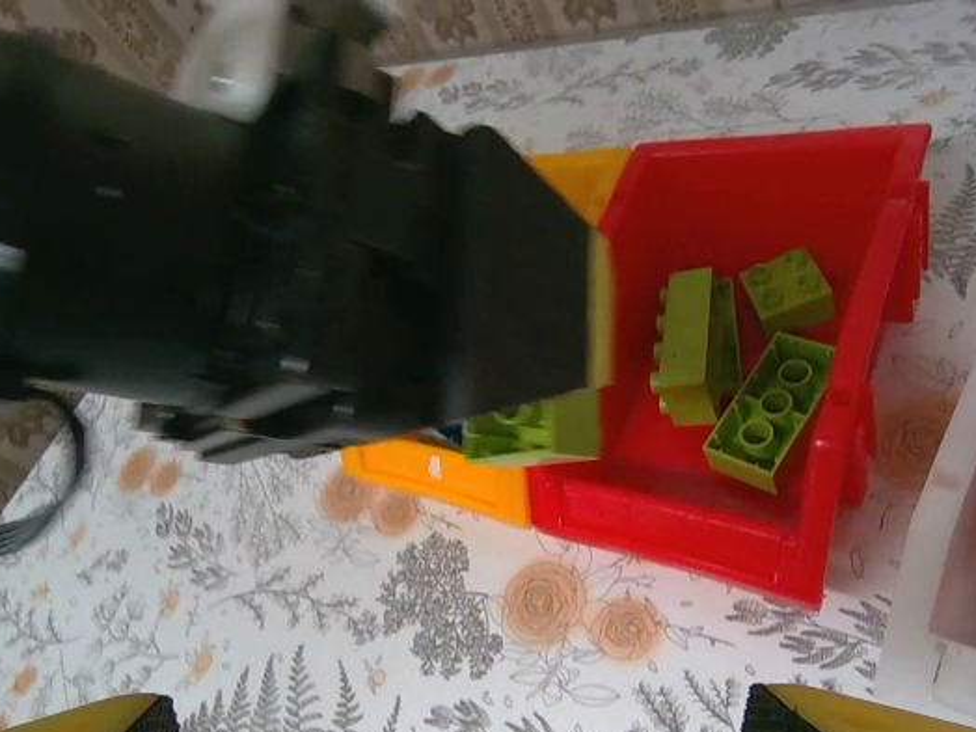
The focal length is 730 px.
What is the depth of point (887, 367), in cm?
31.1
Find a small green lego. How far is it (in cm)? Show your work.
Pixel: (788, 289)
Endpoints: (775, 259), (804, 328)
Size in the image = √((804 - 775)² + (328 - 259)²) = 75 px
Actual size ≈ 3.5 cm
Depth = focal length · actual size / size in the image = 730 · 3.5 / 75 = 34.1 cm
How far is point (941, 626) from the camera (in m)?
0.23
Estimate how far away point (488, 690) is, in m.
0.33
